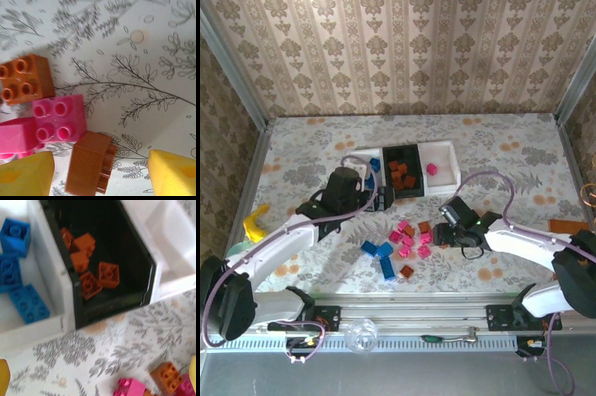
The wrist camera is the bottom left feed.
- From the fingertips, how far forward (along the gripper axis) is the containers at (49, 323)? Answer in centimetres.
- 10.3 cm
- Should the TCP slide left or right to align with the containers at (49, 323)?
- left
